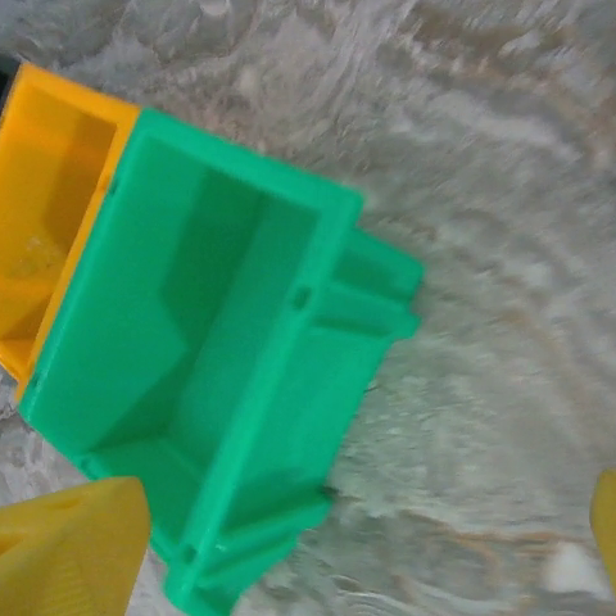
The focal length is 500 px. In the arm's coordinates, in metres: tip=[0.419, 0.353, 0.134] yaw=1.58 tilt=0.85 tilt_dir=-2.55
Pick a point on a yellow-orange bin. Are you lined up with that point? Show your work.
Yellow-orange bin: at (62, 134)
Where the gripper would land if it went straight down: (528, 461)
Gap right in the picture ≈ -0.226 m
Gap up in the picture ≈ 0.180 m
Picture right, in the arm's axes = (cos(yaw), sin(yaw)) = (cos(1.58), sin(1.58)) = (-0.009, 1.000)
Picture up, in the arm's axes = (-sin(yaw), cos(yaw)) = (-1.000, -0.009)
Move = gap right × picture right + gap up × picture up = -0.226 × (-0.009, 1.000) + 0.180 × (-1.000, -0.009) = (-0.178, -0.228) m
New position = tip + move = (0.419, 0.353) + (-0.178, -0.228) = (0.241, 0.125) m
Length of the move = √((-0.178)² + (-0.228)²) = 0.289 m
Lined up (within 0.02 m)? 0.289 ≥ 0.02, so no
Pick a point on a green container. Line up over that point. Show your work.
Green container: at (230, 320)
Where the gripper would land if it went straight down: (528, 461)
Gap right in the picture ≈ -0.144 m
Gap up in the picture ≈ 0.069 m
Picture right, in the arm's axes = (cos(yaw), sin(yaw)) = (cos(1.58), sin(1.58)) = (-0.009, 1.000)
Picture up, in the arm's axes = (-sin(yaw), cos(yaw)) = (-1.000, -0.009)
Move = gap right × picture right + gap up × picture up = -0.144 × (-0.009, 1.000) + 0.069 × (-1.000, -0.009) = (-0.068, -0.145) m
New position = tip + move = (0.419, 0.353) + (-0.068, -0.145) = (0.351, 0.208) m
Length of the move = √((-0.068)² + (-0.145)²) = 0.160 m
Lined up to begin with (within 0.02 m)? 0.160 ≥ 0.02, so no
